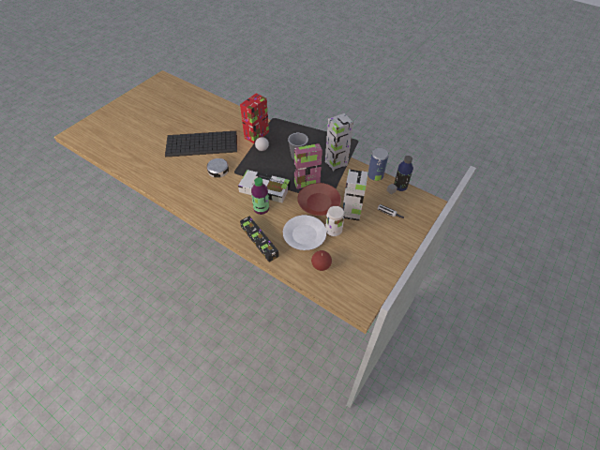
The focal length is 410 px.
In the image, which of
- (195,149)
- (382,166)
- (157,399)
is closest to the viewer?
(382,166)

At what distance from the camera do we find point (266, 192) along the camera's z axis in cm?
147.2

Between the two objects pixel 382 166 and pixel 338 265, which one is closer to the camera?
pixel 338 265

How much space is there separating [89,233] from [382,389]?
1863mm

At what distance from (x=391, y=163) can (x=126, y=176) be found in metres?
1.790

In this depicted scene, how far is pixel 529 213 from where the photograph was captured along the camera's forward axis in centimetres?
257.1

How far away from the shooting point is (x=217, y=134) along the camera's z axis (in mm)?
1798

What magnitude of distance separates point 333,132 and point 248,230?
1.601 ft

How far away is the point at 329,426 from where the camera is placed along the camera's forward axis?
5.948 ft

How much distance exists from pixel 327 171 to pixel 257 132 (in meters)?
0.351

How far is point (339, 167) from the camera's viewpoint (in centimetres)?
169.2

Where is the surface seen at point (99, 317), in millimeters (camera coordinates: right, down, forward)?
(-1031, 476, 2122)

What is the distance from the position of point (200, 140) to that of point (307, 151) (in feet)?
1.798

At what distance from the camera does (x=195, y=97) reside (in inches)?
78.45

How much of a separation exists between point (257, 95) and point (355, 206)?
64.8cm

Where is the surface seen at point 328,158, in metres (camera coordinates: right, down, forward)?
(0.116, -0.269, 1.679)

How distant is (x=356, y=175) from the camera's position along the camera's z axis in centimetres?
140.6

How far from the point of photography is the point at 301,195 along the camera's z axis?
158.1 centimetres

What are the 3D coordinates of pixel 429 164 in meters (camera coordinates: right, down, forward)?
(0.893, -0.416, 2.833)

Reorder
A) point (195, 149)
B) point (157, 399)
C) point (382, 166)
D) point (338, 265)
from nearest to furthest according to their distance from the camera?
1. point (338, 265)
2. point (382, 166)
3. point (195, 149)
4. point (157, 399)

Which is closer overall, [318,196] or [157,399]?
[318,196]

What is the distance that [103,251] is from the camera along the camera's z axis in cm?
237.2

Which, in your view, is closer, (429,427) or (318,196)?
(318,196)
